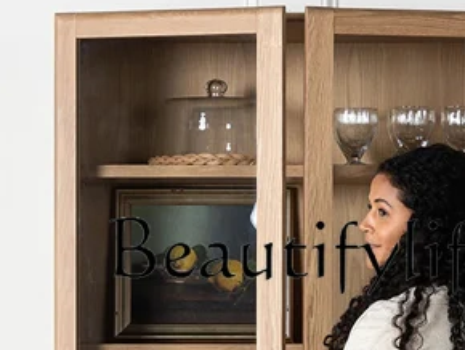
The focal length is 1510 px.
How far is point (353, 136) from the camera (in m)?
2.854
